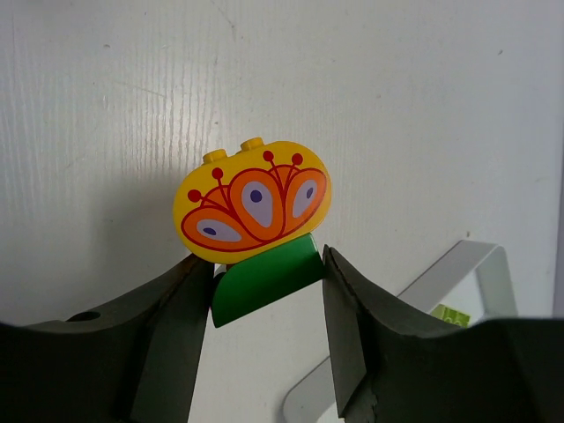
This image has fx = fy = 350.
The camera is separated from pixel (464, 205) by 36.3 centimetres.
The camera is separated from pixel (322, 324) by 27.5 centimetres.
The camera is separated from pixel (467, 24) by 34.5 centimetres.
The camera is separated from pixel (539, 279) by 46.1 centimetres.
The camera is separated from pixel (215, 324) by 12.5 centimetres.
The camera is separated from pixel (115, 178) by 19.3 centimetres.
